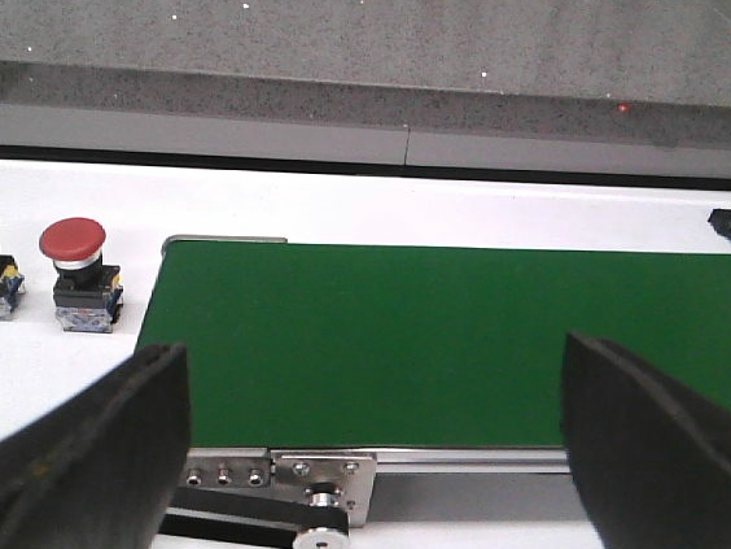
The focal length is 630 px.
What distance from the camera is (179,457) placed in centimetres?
10.8

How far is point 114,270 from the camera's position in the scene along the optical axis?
1.435ft

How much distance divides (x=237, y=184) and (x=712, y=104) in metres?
0.430

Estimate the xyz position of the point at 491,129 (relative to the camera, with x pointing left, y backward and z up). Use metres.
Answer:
(-0.115, -0.572, 0.132)

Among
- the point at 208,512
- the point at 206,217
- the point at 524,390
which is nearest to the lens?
the point at 208,512

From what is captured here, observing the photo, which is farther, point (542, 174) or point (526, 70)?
point (542, 174)

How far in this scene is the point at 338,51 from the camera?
0.581 meters

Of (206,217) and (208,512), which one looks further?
(206,217)

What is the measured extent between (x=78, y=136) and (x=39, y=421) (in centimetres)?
56.4

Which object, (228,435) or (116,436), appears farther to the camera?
(228,435)

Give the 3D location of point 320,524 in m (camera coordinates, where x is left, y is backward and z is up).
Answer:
(0.021, -0.315, -0.119)

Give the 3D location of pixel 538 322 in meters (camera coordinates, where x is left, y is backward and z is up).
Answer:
(-0.104, -0.385, -0.029)

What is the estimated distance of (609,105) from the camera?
0.554 metres

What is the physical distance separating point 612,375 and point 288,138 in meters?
0.517

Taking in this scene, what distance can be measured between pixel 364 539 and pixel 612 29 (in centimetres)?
57.8

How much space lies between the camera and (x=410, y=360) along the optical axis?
0.357 m

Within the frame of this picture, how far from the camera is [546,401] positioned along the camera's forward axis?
1.128 feet

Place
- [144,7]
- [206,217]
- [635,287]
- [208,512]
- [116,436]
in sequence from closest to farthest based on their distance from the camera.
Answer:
[116,436] < [208,512] < [635,287] < [206,217] < [144,7]

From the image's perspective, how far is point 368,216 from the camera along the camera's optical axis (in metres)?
0.561

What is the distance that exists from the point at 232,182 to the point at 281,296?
23.0 cm

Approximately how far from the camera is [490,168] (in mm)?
614

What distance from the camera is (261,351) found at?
356 millimetres

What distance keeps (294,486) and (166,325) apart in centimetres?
11.6
